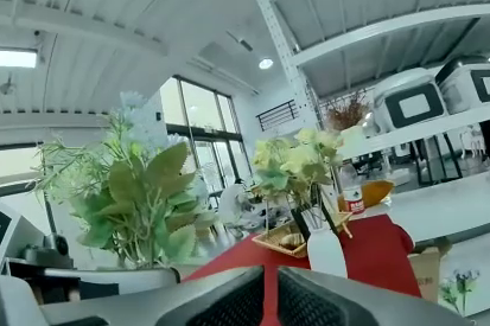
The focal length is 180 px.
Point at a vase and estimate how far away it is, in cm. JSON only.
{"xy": [328, 250], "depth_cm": 28.3}
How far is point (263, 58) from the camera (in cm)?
499.0
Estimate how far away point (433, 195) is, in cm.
83.9
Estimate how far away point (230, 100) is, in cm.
643.9
